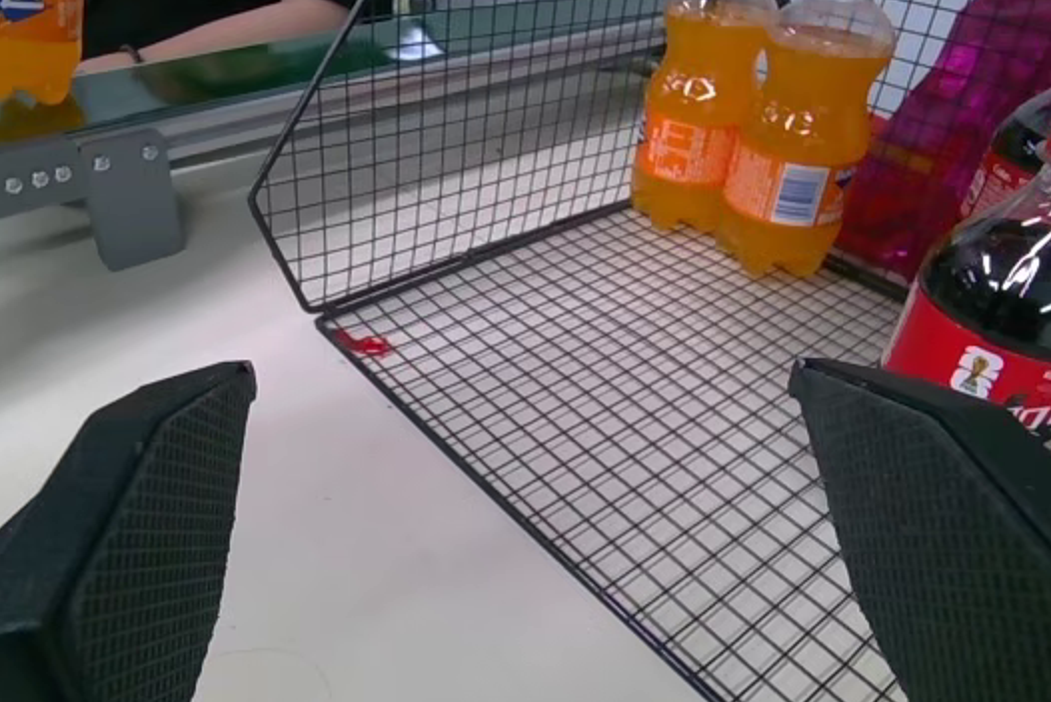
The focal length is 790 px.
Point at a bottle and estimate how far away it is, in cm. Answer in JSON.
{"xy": [804, 137], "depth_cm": 37.5}
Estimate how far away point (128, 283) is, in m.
0.397
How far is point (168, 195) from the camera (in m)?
0.404
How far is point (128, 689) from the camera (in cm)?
6.5
